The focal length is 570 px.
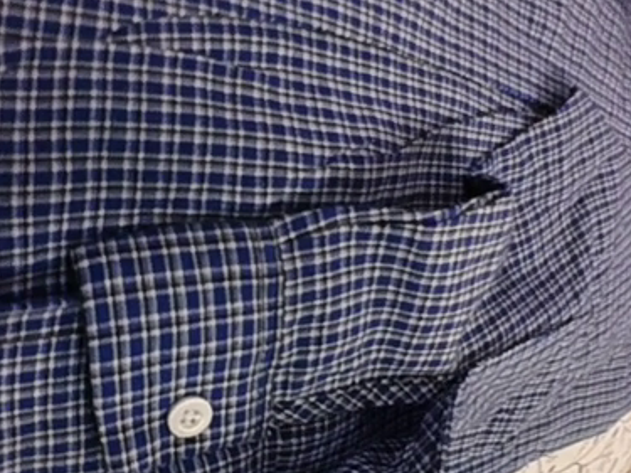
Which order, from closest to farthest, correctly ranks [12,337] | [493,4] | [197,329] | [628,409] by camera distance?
[12,337] < [197,329] < [493,4] < [628,409]

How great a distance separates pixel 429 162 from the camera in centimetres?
20.2

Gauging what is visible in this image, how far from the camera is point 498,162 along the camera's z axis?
22.9 centimetres

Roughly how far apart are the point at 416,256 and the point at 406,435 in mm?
73

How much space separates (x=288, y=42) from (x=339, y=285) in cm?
7.1

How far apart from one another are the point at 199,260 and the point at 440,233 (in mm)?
77

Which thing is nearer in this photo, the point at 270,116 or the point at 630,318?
the point at 270,116

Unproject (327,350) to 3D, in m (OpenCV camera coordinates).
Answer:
(0.004, 0.034, 0.167)

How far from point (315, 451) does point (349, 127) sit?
107 millimetres

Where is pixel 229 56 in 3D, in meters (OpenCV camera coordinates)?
(-0.022, -0.048, 0.146)

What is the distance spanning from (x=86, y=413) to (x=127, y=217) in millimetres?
51

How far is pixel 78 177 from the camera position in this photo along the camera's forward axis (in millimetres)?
125

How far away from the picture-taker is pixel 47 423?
126 millimetres

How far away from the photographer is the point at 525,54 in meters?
0.240

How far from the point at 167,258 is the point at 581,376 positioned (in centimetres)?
28.0

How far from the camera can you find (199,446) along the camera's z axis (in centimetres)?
15.1

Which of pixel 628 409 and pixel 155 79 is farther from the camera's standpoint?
pixel 628 409

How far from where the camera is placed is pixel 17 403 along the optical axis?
11.9cm

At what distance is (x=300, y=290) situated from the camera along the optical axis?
157 mm

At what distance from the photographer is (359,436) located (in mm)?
199

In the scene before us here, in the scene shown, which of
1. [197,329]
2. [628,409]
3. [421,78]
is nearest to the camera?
[197,329]

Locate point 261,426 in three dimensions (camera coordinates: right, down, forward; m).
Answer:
(-0.015, 0.056, 0.164)

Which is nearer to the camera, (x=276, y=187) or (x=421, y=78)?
(x=276, y=187)
